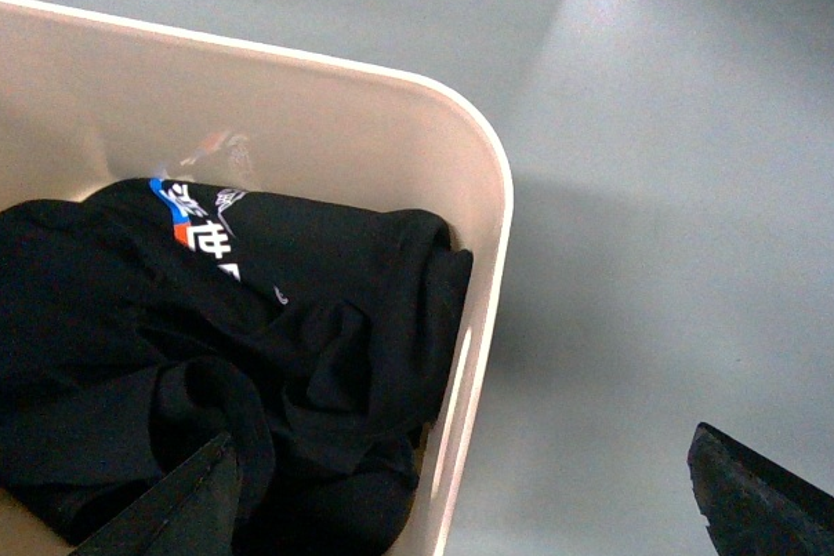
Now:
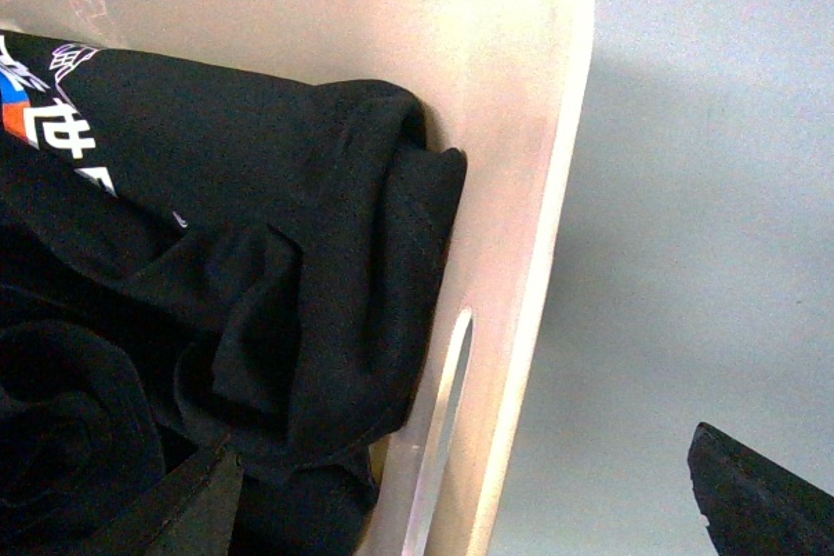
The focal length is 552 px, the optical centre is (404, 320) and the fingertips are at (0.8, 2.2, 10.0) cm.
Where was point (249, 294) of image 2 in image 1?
[333, 344]
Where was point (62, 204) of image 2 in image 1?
[209, 287]
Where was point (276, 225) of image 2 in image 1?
[351, 300]
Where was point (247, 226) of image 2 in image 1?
[330, 302]
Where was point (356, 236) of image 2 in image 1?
[408, 304]
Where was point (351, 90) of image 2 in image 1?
[404, 215]
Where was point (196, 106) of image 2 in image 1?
[306, 225]
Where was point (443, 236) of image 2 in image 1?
[461, 302]
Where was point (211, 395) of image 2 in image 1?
[311, 404]
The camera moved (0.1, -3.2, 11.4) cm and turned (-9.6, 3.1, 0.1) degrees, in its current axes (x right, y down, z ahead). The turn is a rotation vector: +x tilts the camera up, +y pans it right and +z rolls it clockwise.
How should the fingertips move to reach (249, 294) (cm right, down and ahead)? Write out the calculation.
Same point in image 1: (333, 344)
Lens distortion: small
With the camera's turn undone = (333, 344) rotated by (9.6, -3.1, -0.1) degrees = (302, 251)
Disparity in x = 302 - 249 = 53 px
Pixels from centre = 302 - 404 = -102 px
Depth = (focal length * move right - pixels from centre * move ahead) / disparity = (552 * 0.1 - (-102) * 11.4) / 53 = (55.2 - (-1162.8)) / 53 = 1218 / 53 = 23.0 cm
Right of the camera = (x - centre x) * depth / focal length = (249 - 404) * 23.0 / 552 = -6.5 cm
Down from the camera = (y - centre y) * depth / focal length = (294 - 320) * 23.0 / 552 = -1.1 cm
Offset = (right, down, depth) - fingertips = (-6.5, -1.1, 23.0) - (0.8, 2.2, 10.0) = (-7.3, -3.3, 13.0) cm
Is that point where the fingertips would close? no
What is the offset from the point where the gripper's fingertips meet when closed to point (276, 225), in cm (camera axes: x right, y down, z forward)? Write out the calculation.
Same point in image 1: (351, 300)
Lens distortion: small
With the camera's turn undone = (351, 300) rotated by (9.6, -3.1, -0.1) degrees = (319, 206)
Disparity in x = 319 - 276 = 43 px
Pixels from centre = 319 - 404 = -85 px
Depth = (focal length * move right - pixels from centre * move ahead) / disparity = (552 * 0.1 - (-85) * 11.4) / 43 = (55.2 - (-969)) / 43 = 1024.2 / 43 = 23.8 cm
Right of the camera = (x - centre x) * depth / focal length = (276 - 404) * 23.8 / 552 = -5.5 cm
Down from the camera = (y - centre y) * depth / focal length = (225 - 320) * 23.8 / 552 = -4.1 cm
Offset = (right, down, depth) - fingertips = (-5.5, -4.1, 23.8) - (0.8, 2.2, 10.0) = (-6.3, -6.3, 13.8) cm
Is that point where the fingertips would close? no
